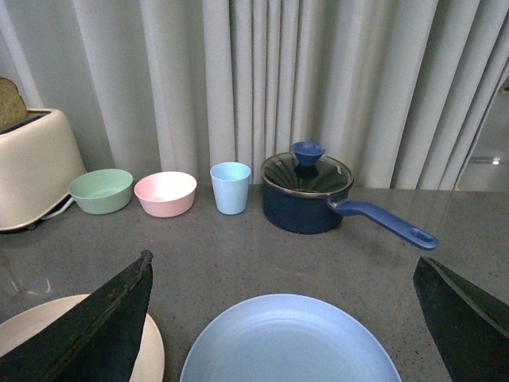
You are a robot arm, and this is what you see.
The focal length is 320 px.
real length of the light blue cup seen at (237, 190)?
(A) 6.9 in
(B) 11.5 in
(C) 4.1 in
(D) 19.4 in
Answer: C
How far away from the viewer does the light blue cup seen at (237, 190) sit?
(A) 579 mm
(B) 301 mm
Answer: A
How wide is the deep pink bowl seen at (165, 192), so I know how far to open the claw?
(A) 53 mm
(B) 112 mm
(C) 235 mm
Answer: B
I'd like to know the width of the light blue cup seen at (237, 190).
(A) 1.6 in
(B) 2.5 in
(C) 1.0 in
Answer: B
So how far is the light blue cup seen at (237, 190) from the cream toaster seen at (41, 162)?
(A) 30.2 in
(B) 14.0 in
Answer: B
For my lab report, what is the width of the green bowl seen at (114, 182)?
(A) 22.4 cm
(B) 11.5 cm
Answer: B
